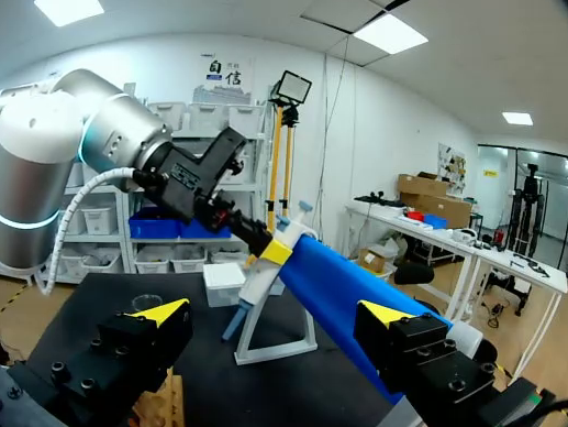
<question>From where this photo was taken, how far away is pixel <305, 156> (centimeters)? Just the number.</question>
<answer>252.7</answer>
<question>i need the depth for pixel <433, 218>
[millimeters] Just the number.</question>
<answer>1716</answer>
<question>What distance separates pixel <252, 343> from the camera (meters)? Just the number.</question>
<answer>0.423</answer>
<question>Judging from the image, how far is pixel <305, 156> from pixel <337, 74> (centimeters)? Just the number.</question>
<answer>119.8</answer>
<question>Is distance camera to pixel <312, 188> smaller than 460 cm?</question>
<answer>Yes.</answer>
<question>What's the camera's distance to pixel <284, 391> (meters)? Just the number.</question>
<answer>0.303</answer>
